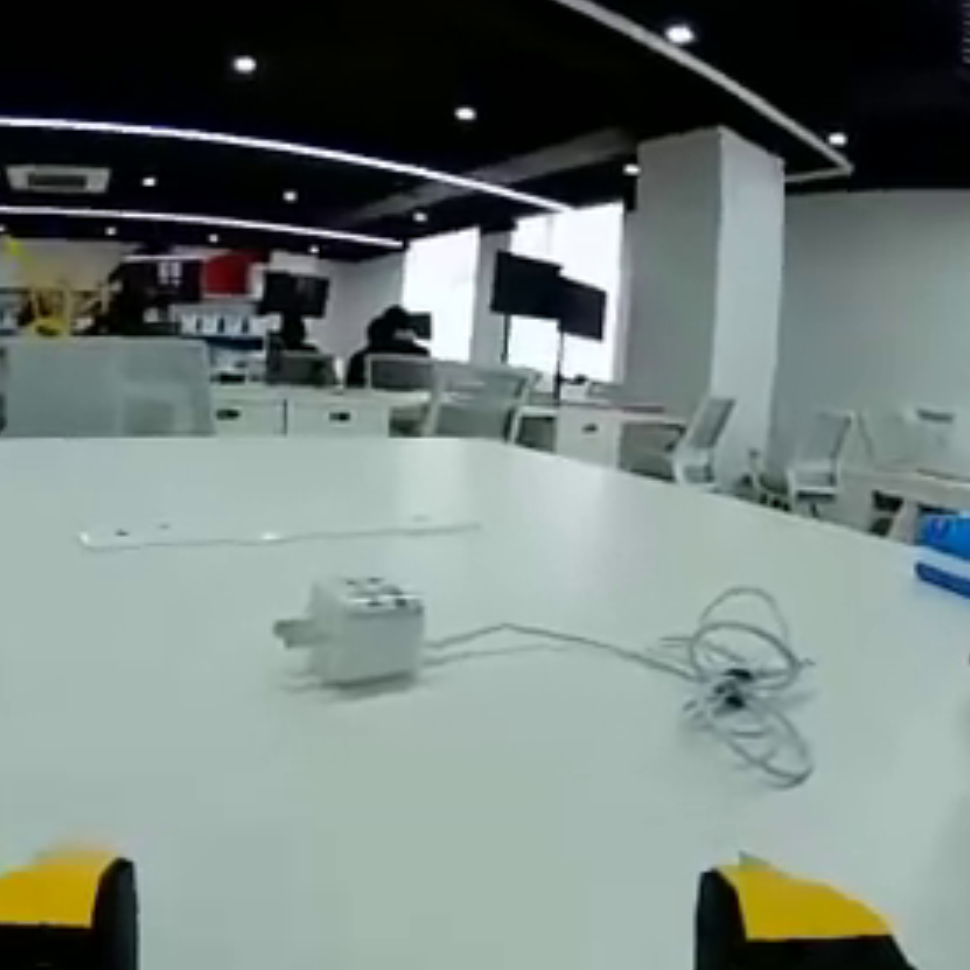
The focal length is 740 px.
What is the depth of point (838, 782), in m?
0.21
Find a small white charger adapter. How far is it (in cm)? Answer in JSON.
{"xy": [358, 628], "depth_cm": 27.8}
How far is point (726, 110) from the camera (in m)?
3.74
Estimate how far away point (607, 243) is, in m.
5.57
